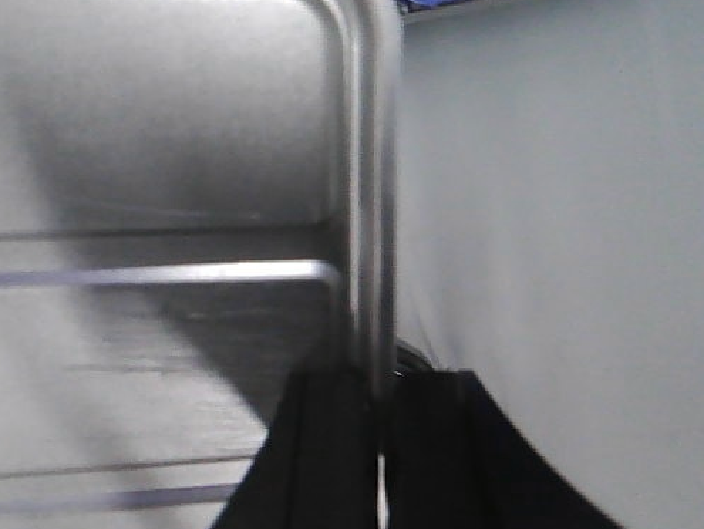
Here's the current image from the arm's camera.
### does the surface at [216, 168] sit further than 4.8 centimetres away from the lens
yep

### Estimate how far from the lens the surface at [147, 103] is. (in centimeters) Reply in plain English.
The depth of the surface at [147, 103] is 10.6 centimetres.

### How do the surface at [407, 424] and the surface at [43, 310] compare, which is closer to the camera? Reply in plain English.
Between the surface at [407, 424] and the surface at [43, 310], the one more in the foreground is the surface at [407, 424].

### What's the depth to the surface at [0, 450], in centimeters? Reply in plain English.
In this image, the depth of the surface at [0, 450] is roughly 13.2 centimetres.

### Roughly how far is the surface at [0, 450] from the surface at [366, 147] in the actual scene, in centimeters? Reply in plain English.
Straight-line distance, the surface at [0, 450] to the surface at [366, 147]: 8.7 centimetres.

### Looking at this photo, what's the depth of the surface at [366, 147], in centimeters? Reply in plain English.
The depth of the surface at [366, 147] is 10.7 centimetres.

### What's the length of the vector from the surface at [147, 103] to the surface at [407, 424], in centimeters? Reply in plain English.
A string stretched from the surface at [147, 103] to the surface at [407, 424] would measure 6.0 centimetres.

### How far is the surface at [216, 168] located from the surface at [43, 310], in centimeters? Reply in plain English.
A straight line from the surface at [216, 168] to the surface at [43, 310] would be 3.9 centimetres long.

